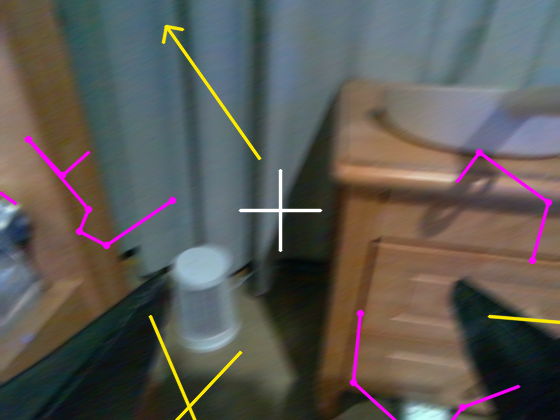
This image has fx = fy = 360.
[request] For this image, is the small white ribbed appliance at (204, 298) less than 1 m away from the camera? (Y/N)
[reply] Y
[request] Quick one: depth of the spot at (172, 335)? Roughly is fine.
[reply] ~0.81 m
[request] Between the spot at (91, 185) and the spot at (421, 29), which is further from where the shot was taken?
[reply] the spot at (421, 29)
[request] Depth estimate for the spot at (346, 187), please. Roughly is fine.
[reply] ~0.37 m
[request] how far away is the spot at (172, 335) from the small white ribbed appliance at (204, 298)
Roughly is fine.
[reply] ~0.16 m
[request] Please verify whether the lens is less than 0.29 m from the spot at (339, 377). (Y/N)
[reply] N
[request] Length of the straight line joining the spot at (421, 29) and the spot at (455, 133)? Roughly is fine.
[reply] ~0.32 m
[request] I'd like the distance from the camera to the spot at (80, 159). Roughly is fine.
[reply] ~0.36 m
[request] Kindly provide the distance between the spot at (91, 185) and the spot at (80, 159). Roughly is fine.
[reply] ~0.03 m
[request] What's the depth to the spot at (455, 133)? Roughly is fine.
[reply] ~0.37 m
